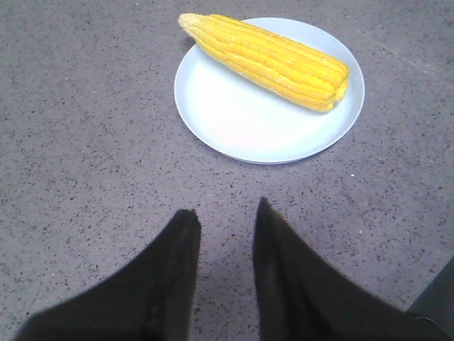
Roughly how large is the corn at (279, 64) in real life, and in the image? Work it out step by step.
Real span ≈ 18.4 cm
Opposite edges: (179, 22), (345, 92)
Span in the image = √((345 - 179)² + (92 - 22)²) = 180 px
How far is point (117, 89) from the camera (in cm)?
37.6
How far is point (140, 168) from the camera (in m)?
0.323
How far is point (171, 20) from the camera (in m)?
0.428
